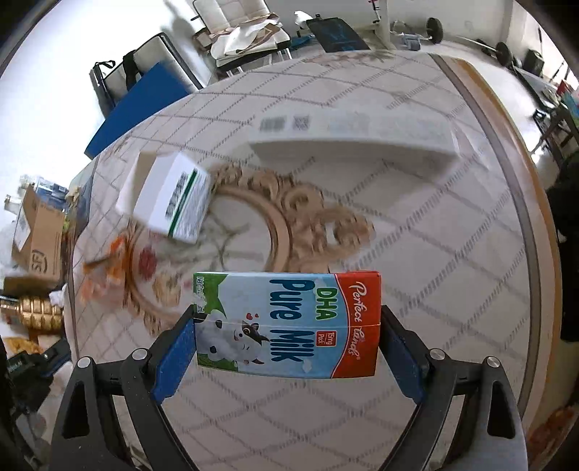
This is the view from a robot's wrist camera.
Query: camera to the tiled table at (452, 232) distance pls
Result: 16.2 centimetres
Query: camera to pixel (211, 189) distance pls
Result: 23.7 centimetres
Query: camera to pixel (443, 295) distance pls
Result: 15.4 centimetres
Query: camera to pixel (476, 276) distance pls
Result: 14.7 centimetres
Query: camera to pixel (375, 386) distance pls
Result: 15.3 centimetres
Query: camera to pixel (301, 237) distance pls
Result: 20.3 centimetres
